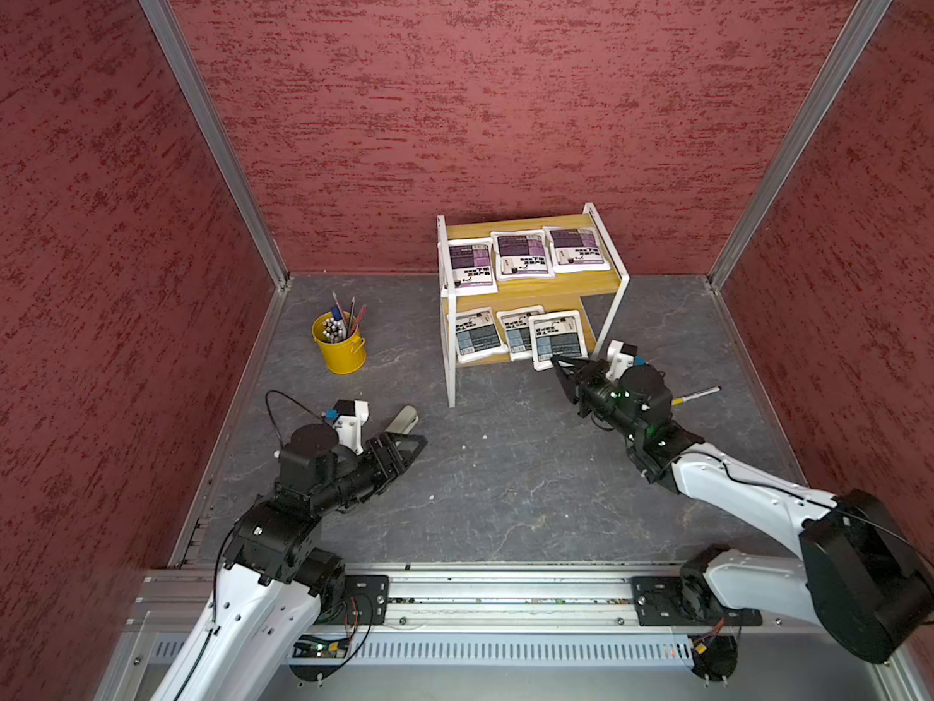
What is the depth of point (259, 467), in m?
0.898
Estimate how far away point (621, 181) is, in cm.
104.6
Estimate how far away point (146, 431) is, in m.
0.771
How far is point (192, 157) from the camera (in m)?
0.898
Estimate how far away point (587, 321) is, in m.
0.929
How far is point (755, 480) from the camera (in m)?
0.526
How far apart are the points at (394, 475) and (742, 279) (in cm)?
100.9
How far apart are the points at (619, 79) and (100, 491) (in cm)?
110.9
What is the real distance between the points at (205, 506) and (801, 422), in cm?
121.3
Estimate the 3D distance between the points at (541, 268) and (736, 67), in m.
0.546
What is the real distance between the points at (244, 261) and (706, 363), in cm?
112.8
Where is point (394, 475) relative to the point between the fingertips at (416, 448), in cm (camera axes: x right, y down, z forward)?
-1.8, 1.0, -10.1
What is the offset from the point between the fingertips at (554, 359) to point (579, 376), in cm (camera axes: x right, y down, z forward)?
2.3, 1.8, -10.2
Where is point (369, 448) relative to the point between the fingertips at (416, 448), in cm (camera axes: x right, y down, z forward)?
-5.5, -2.4, -9.0
